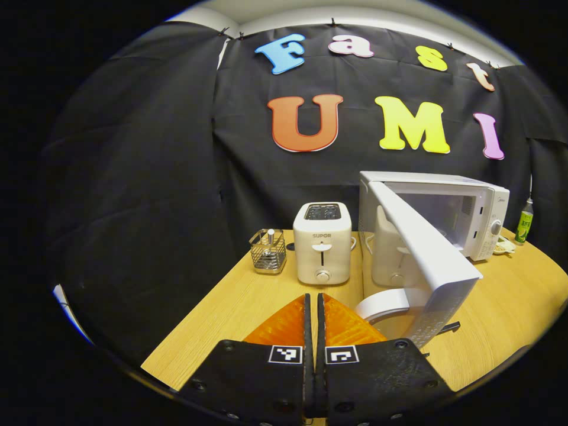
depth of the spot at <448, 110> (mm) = 515
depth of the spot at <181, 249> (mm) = 660
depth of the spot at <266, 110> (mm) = 706
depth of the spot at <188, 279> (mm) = 684
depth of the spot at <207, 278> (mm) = 768
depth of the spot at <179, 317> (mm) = 615
